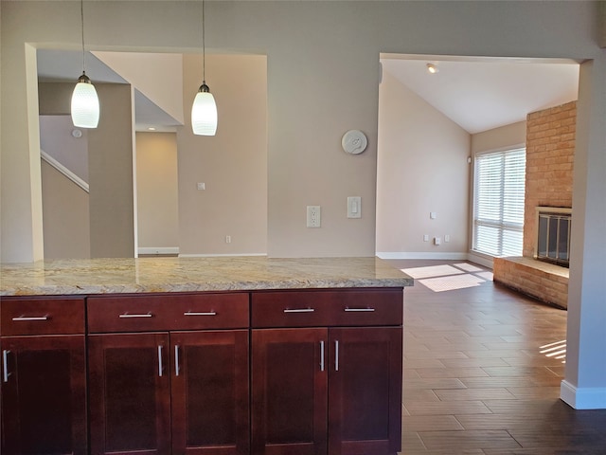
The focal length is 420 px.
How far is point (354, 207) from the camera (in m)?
2.439
